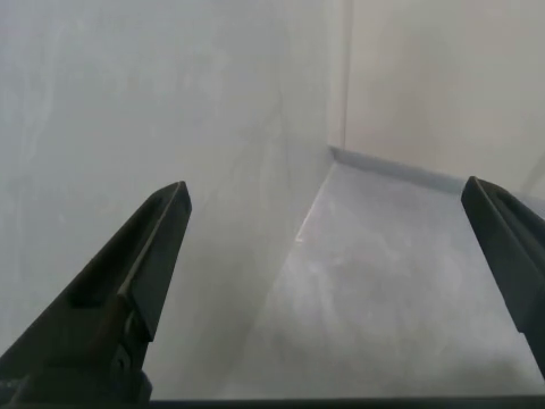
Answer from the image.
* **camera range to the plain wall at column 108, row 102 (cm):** 29
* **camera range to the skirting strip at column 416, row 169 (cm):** 71
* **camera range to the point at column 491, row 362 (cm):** 65
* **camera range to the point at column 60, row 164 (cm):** 27
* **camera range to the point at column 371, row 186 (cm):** 86
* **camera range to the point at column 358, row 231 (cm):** 82
